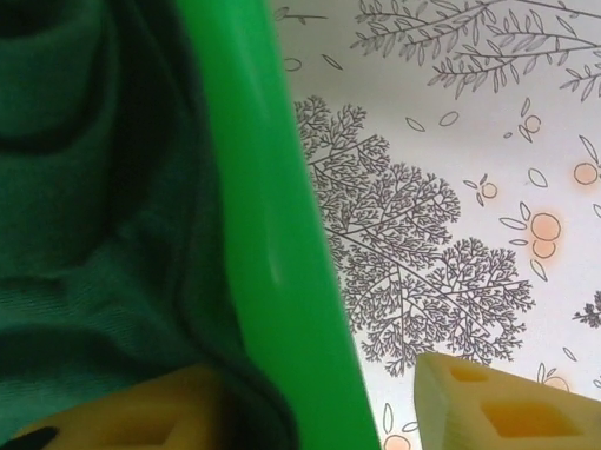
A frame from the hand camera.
Estimate the camera's range to point column 441, row 50. I need it in centimeters. No need to be exact.
Point column 441, row 50 sits 16 cm from the camera.
What's the z-distance of point column 543, row 63 from the camera in centimeters? No need to be exact.
The depth of point column 543, row 63 is 16 cm.
Has point column 405, row 439 got more than 7 cm of space between it and the camera? (Y/N)
Y
How far is point column 550, row 123 from where the picture was taken in centimeters? No need to be exact.
The distance from the camera to point column 550, row 123 is 16 cm.
Which is closer: point column 527, row 77, point column 540, row 395?
In the depth comparison of point column 527, row 77 and point column 540, row 395, the closer one is point column 540, row 395.
